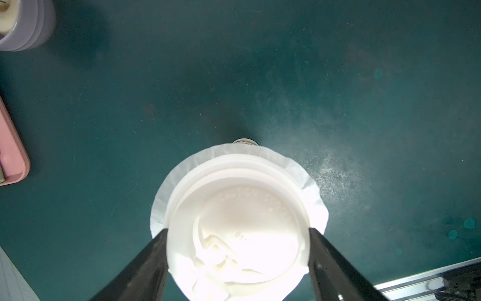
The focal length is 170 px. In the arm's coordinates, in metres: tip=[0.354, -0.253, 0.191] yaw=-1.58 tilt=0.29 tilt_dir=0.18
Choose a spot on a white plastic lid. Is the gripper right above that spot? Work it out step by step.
White plastic lid: at (238, 216)
Where the gripper would land: (238, 241)
Error right in the image ≈ 0.000 m
Error up in the image ≈ 0.016 m
Image right, in the arm's axes = (cos(yaw), sin(yaw)) = (cos(-1.58), sin(-1.58)) = (-0.009, -1.000)
Image up, in the arm's axes = (-sin(yaw), cos(yaw)) = (1.000, -0.009)
Move = error right × image right + error up × image up = 0.000 × (-0.009, -1.000) + 0.016 × (1.000, -0.009) = (0.016, 0.000) m
New position = tip + move = (0.354, -0.253) + (0.016, 0.000) = (0.370, -0.253) m
Length of the move = √(0.016² + 0.000²) = 0.016 m
Lined up (within 0.02 m)? 0.016 < 0.02, so yes
